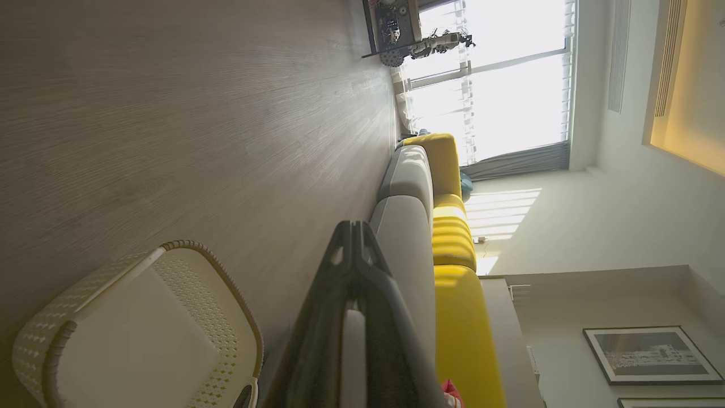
How far back from the lens is point (101, 266)?

0.380 metres

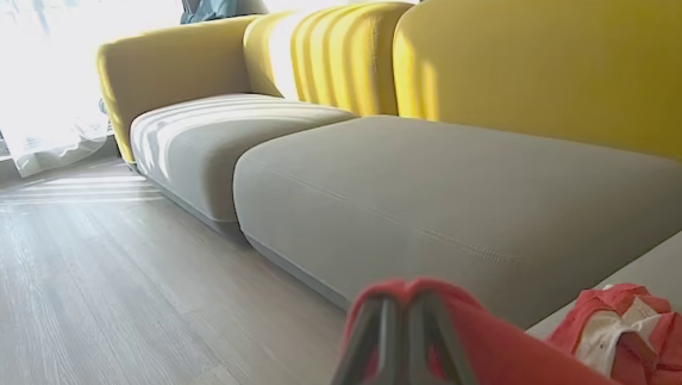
How far back from the lens is point (124, 203)?

2.701 metres

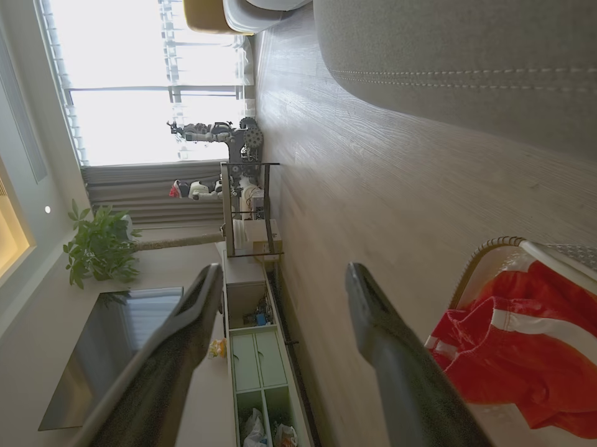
How far back from the lens is point (38, 362)?

2.364 metres

